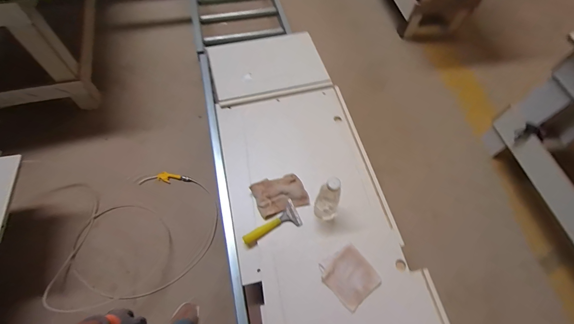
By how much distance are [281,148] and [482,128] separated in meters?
1.55

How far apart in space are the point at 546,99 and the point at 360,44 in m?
1.21

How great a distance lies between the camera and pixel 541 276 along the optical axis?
144.2cm

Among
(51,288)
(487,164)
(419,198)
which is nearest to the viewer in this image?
(51,288)

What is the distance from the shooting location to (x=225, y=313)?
1.26 meters

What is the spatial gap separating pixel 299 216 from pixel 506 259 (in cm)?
139.4

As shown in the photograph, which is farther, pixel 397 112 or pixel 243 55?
pixel 397 112

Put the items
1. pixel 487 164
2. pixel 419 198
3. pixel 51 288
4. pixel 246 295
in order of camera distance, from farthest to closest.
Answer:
pixel 419 198 → pixel 487 164 → pixel 51 288 → pixel 246 295

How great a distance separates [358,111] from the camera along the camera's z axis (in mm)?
2190

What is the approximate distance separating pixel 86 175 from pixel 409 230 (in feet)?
6.63

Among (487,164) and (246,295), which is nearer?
(246,295)

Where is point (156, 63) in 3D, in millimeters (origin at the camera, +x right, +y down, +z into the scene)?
(-840, -631, 1795)

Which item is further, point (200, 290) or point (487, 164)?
point (487, 164)

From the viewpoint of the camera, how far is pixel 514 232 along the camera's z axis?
5.391 feet

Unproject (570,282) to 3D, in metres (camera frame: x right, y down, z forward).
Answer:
(1.588, 0.670, 1.560)

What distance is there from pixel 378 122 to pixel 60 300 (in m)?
2.17

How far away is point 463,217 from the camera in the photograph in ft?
6.05

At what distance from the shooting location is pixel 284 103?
4.151 ft

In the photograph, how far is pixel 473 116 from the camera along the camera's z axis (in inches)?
77.55

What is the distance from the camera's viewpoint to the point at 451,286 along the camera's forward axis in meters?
1.71

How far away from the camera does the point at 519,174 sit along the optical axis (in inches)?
69.06

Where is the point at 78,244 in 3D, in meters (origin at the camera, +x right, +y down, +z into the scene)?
(-1.030, 0.405, 1.375)

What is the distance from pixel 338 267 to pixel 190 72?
59.22 inches
